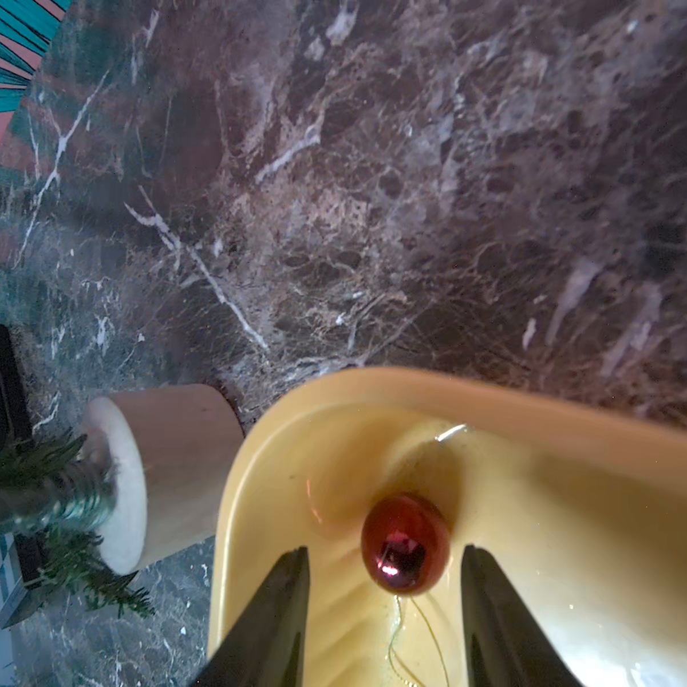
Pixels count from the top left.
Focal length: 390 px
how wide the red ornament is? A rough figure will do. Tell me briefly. About 27 mm, judging by the image.
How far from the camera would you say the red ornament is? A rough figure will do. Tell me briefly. Roughly 116 mm from the viewpoint.
